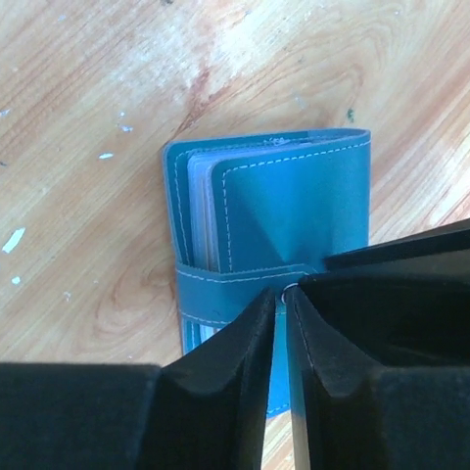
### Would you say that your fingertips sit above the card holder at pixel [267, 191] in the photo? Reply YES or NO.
NO.

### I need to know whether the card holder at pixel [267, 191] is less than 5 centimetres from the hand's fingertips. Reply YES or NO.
YES.

